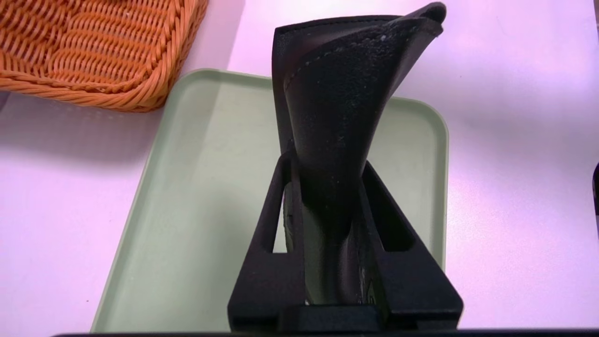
The range from the camera to the spot at pixel <218, 309> is 24.6 cm.
In this image, the depth of the spot at pixel <529, 84> is roughly 31.0 cm.
Between the spot at pixel <314, 81> and the spot at pixel <471, 136>, the one that lies farther from the camera is the spot at pixel <471, 136>.
From the spot at pixel <529, 84> to the spot at pixel <476, 22> it is 8.9 cm.
Measured from the camera, the spot at pixel <530, 141> is 29.2 cm away.
Seen from the camera, the spot at pixel <476, 22> lies at a depth of 33.3 cm.
The spot at pixel <58, 167> is at a depth of 28.4 cm.
Between the spot at pixel <471, 136> and the spot at pixel <530, 141>, the distance is 5.7 cm.
